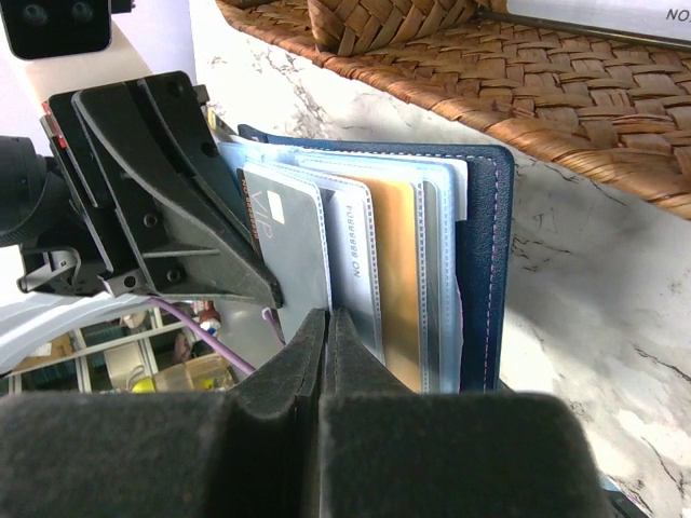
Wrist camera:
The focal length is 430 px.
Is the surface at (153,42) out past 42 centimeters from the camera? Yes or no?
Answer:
Yes.
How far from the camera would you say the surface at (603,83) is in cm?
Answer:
About 10.3 centimeters.
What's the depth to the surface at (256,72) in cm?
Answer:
About 38.3 centimeters.
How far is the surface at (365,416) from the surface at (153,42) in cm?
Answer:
About 65.3 centimeters.
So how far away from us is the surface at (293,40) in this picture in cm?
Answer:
About 15.8 centimeters.
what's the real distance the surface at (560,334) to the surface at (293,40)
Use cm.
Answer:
About 15.8 centimeters.
